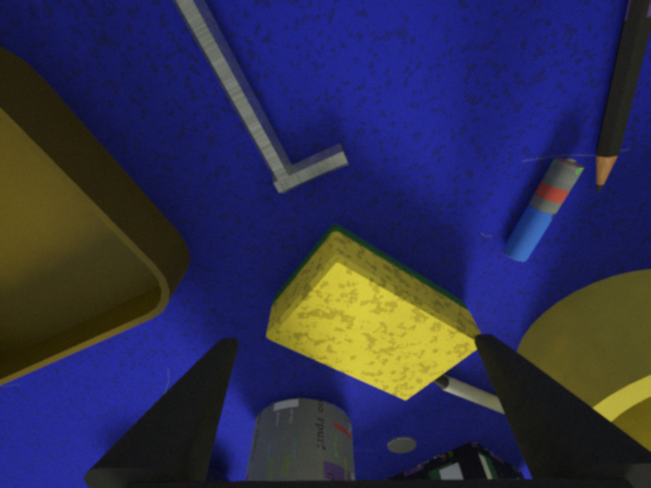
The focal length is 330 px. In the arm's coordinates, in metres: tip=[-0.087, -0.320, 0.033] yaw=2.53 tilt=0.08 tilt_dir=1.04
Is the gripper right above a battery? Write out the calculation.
Battery: pixel (542, 207)
Going straight down, the gripper lands at: (355, 336)
Gap right in the image ≈ 0.076 m
Gap up in the image ≈ 0.052 m
Image right, in the arm's axes = (cos(yaw), sin(yaw)) = (cos(2.53), sin(2.53)) = (-0.819, 0.574)
Image up, in the arm's axes = (-sin(yaw), cos(yaw)) = (-0.574, -0.819)
Move = gap right × image right + gap up × image up = 0.076 × (-0.819, 0.574) + 0.052 × (-0.574, -0.819) = (-0.092, 0.001) m
Goal = tip + move = (-0.087, -0.320) + (-0.092, 0.001) = (-0.179, -0.319) m
Distance to move = √((-0.092)² + 0.001²) = 0.092 m
Lined up (within 0.02 m)? 0.092 ≥ 0.02, so no
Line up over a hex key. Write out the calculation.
Hex key: pixel (250, 104)
Going straight down, the gripper lands at: (355, 336)
Gap right in the image ≈ -0.036 m
Gap up in the image ≈ 0.093 m
Image right, in the arm's axes = (cos(yaw), sin(yaw)) = (cos(2.53), sin(2.53)) = (-0.819, 0.574)
Image up, in the arm's axes = (-sin(yaw), cos(yaw)) = (-0.574, -0.819)
Move = gap right × image right + gap up × image up = -0.036 × (-0.819, 0.574) + 0.093 × (-0.574, -0.819) = (-0.024, -0.097) m
Goal = tip + move = (-0.087, -0.320) + (-0.024, -0.097) = (-0.111, -0.417) m
Distance to move = √((-0.024)² + (-0.097)²) = 0.100 m
Lined up before moving (within 0.02 m)? 0.100 ≥ 0.02, so no
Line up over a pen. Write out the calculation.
Pen: pixel (468, 392)
Going straight down, the gripper lands at: (355, 336)
Gap right in the image ≈ 0.073 m
Gap up in the image ≈ -0.075 m
Image right, in the arm's axes = (cos(yaw), sin(yaw)) = (cos(2.53), sin(2.53)) = (-0.819, 0.574)
Image up, in the arm's axes = (-sin(yaw), cos(yaw)) = (-0.574, -0.819)
Move = gap right × image right + gap up × image up = 0.073 × (-0.819, 0.574) + (-0.075) × (-0.574, -0.819) = (-0.017, 0.103) m
Goal = tip + move = (-0.087, -0.320) + (-0.017, 0.103) = (-0.104, -0.217) m
Distance to move = √((-0.017)² + 0.103²) = 0.104 m
Lined up before moving (within 0.02 m)? 0.104 ≥ 0.02, so no
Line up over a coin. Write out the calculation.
Coin: pixel (401, 444)
Going straight down, the gripper lands at: (355, 336)
Gap right in the image ≈ 0.040 m
Gap up in the image ≈ -0.146 m
Image right, in the arm's axes = (cos(yaw), sin(yaw)) = (cos(2.53), sin(2.53)) = (-0.819, 0.574)
Image up, in the arm's axes = (-sin(yaw), cos(yaw)) = (-0.574, -0.819)
Move = gap right × image right + gap up × image up = 0.040 × (-0.819, 0.574) + (-0.146) × (-0.574, -0.819) = (0.051, 0.143) m
Goal = tip + move = (-0.087, -0.320) + (0.051, 0.143) = (-0.036, -0.177) m
Distance to move = √(0.051² + 0.143²) = 0.152 m
Lined up before moving (within 0.02 m)? 0.152 ≥ 0.02, so no
